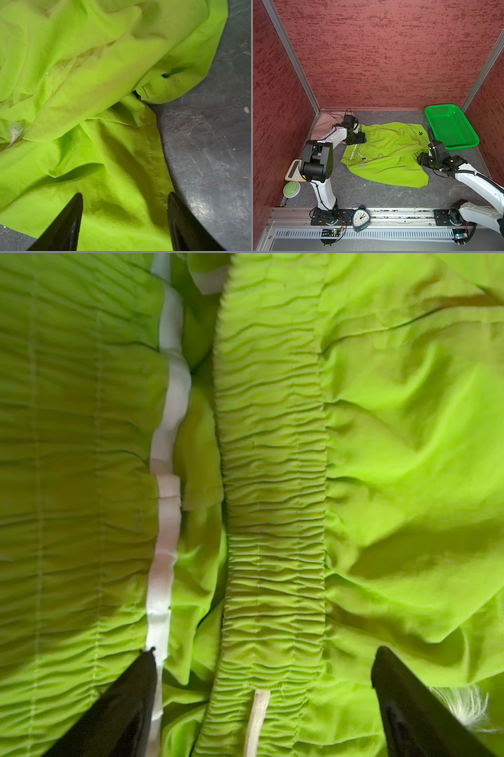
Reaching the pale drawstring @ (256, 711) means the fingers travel 3 mm left, 46 mm down and 13 mm forward.
